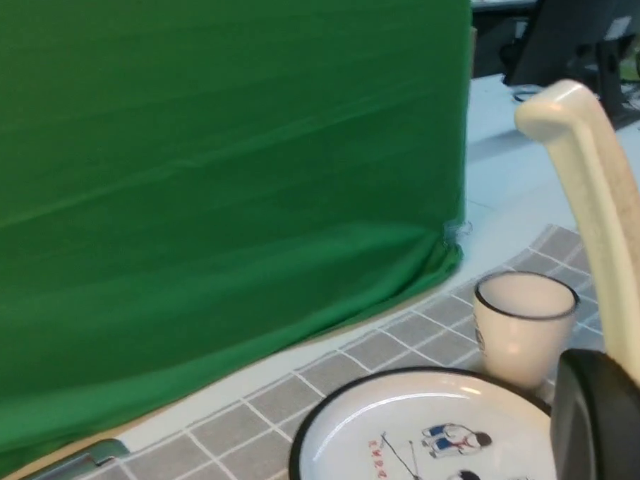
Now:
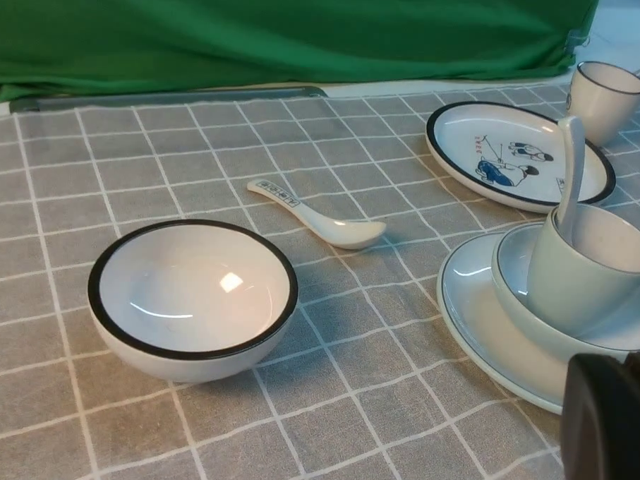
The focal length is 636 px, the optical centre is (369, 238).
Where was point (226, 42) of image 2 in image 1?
out of view
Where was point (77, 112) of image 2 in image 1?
out of view
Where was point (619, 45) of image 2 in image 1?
[501, 208]
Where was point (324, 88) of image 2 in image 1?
[123, 436]
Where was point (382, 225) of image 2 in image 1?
out of view
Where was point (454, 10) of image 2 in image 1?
[290, 257]
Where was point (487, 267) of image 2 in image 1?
out of view
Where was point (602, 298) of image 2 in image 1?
out of view
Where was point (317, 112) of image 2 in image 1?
out of view
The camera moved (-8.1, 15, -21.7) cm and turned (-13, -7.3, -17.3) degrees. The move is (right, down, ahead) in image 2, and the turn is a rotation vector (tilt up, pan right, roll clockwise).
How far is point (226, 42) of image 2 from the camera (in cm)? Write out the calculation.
In image 1: out of view, so can't triangulate
Depth ≈ 62.8 cm
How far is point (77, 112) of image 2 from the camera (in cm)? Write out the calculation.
In image 1: out of view, so can't triangulate
Depth ≈ 56.5 cm
